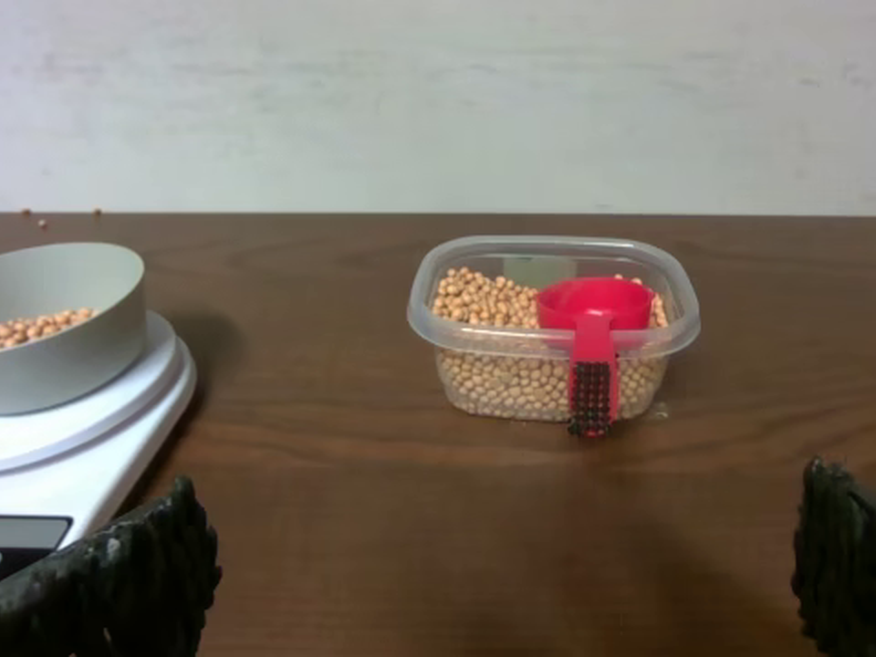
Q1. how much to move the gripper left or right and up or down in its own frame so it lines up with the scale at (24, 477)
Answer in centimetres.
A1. left by 22.7 / down by 11.4

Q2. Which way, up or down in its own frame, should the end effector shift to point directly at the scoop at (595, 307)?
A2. down

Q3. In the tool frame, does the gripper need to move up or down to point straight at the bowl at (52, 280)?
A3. down

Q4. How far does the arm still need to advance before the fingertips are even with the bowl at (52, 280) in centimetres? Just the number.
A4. 26.0

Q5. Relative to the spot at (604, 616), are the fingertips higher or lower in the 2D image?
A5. Higher

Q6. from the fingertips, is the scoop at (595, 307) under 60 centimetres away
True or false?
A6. True

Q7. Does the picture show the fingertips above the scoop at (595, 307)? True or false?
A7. False

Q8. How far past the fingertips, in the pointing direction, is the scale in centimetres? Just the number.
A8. 15.5

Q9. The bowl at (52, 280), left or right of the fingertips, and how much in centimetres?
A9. left by 26.7

